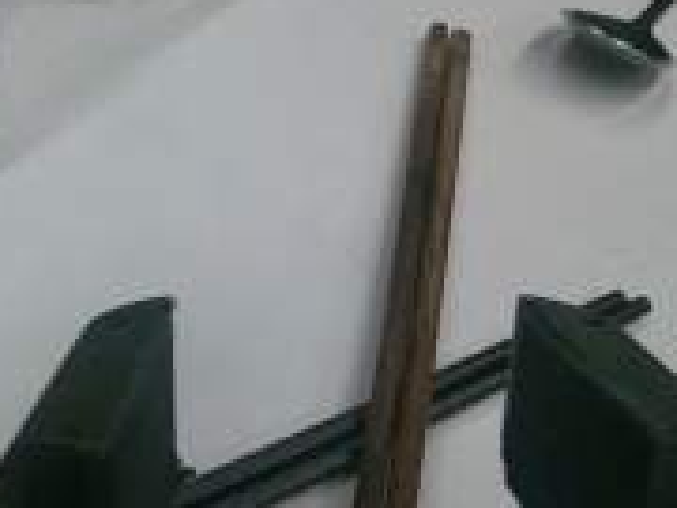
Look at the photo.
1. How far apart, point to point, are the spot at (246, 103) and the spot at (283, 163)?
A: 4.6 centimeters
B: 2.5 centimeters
B: 2.5 centimeters
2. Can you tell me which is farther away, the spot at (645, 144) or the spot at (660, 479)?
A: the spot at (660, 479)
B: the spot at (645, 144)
B: the spot at (645, 144)
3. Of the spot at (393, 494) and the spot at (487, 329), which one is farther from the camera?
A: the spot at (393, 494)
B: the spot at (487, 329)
B: the spot at (487, 329)
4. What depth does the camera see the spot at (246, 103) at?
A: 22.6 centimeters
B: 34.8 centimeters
A: 22.6 centimeters
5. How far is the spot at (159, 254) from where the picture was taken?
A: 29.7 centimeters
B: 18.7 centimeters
B: 18.7 centimeters
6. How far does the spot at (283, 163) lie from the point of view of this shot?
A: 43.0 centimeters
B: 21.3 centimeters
B: 21.3 centimeters
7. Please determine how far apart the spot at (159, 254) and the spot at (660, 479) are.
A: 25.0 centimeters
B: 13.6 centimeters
B: 13.6 centimeters
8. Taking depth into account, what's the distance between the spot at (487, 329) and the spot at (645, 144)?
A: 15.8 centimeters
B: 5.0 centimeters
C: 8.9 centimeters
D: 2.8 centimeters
C: 8.9 centimeters
